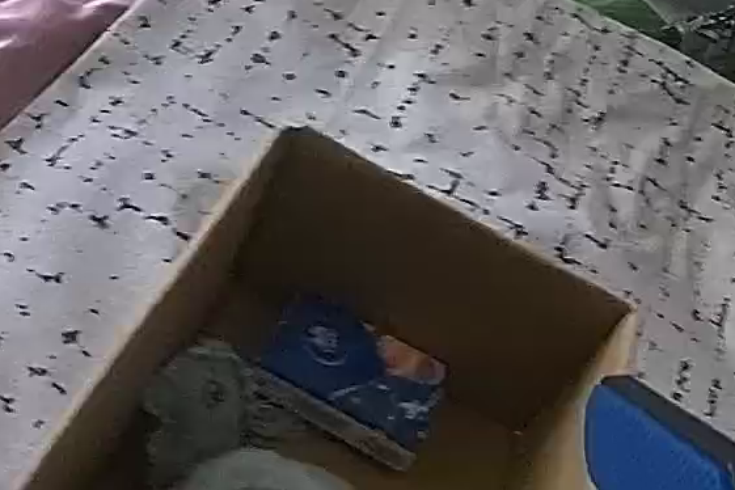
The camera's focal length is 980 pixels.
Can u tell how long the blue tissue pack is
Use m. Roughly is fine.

0.07

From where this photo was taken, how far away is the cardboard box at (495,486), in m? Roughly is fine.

0.37

